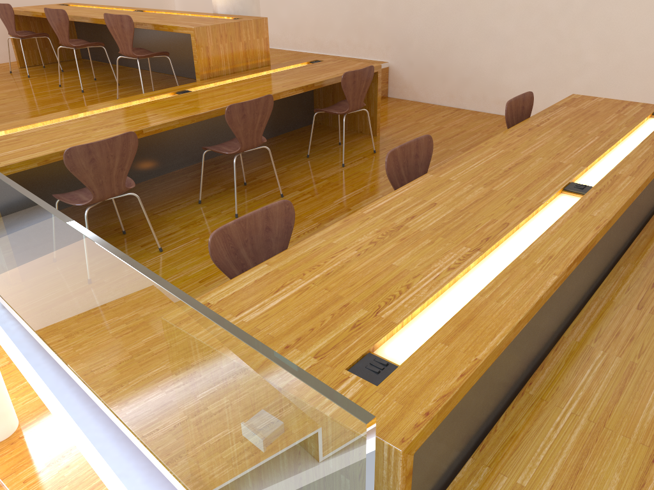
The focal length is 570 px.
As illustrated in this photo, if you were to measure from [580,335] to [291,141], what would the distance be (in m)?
3.40

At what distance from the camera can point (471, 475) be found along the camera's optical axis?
4.69 ft

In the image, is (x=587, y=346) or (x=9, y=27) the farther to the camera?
(x=9, y=27)

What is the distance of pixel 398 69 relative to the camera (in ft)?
20.0

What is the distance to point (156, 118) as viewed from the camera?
334 cm

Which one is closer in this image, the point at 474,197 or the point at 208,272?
the point at 474,197

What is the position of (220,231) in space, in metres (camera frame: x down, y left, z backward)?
(-0.04, 0.34, -1.80)

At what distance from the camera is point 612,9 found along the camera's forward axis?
4.60m

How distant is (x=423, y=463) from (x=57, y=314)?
1522 mm

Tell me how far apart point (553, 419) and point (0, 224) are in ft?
6.97

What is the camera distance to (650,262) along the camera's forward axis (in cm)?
235

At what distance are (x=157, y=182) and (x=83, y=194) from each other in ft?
3.86

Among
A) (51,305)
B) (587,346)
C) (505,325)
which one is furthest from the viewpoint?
(51,305)

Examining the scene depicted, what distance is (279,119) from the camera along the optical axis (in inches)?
198

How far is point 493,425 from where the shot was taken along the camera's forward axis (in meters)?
1.63

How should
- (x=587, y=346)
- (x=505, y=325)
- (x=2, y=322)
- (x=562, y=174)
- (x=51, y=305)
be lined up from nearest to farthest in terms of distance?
1. (x=505, y=325)
2. (x=587, y=346)
3. (x=51, y=305)
4. (x=562, y=174)
5. (x=2, y=322)

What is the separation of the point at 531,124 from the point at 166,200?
7.63ft

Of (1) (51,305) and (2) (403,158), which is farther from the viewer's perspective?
(2) (403,158)

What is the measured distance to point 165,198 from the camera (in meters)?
3.82

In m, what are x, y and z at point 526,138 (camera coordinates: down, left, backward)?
(-0.54, -1.01, -2.87)

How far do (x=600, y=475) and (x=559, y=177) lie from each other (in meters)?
1.32

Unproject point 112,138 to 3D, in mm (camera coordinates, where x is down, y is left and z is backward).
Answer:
(-511, 1029, -2720)

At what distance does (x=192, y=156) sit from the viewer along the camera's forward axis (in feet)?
14.4
